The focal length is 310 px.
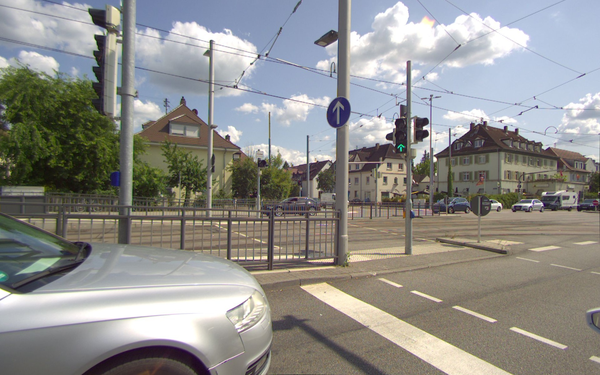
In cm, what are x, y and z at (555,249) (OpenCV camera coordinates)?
(685, 156, 831)

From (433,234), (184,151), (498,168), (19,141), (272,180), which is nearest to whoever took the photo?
(433,234)

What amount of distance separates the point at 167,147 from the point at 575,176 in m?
88.8

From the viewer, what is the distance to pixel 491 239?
9.68m

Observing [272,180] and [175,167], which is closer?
[175,167]

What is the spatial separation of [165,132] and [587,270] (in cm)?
3169

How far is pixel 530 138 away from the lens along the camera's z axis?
62990 millimetres

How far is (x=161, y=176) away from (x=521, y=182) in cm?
6375

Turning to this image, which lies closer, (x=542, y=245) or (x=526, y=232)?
(x=542, y=245)

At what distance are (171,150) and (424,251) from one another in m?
24.2

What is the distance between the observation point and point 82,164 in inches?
864

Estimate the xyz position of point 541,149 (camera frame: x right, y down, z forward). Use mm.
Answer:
(51101, -8213, 65647)

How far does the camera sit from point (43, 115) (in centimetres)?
2134

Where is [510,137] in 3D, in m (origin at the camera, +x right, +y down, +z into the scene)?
(39.99, -9.53, 59.06)

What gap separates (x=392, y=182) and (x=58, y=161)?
194 feet

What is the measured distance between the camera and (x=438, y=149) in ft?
216

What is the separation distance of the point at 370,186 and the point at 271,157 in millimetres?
35468

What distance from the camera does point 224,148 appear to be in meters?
32.4

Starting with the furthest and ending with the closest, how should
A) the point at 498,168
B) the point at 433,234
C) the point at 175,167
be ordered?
the point at 498,168, the point at 175,167, the point at 433,234

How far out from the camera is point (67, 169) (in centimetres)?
2225

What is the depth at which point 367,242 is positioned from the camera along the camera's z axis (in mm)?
8656

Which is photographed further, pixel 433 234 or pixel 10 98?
pixel 10 98

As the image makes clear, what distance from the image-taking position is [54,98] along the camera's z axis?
21673 mm
